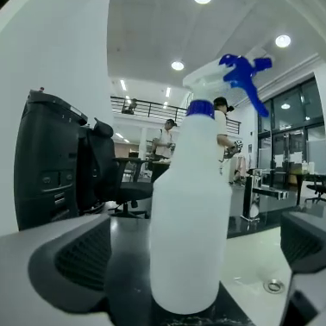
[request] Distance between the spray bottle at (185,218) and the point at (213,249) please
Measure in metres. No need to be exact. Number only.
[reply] 0.04
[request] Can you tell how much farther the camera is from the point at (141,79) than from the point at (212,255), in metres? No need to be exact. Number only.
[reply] 5.77
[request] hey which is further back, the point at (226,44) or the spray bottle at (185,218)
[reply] point at (226,44)
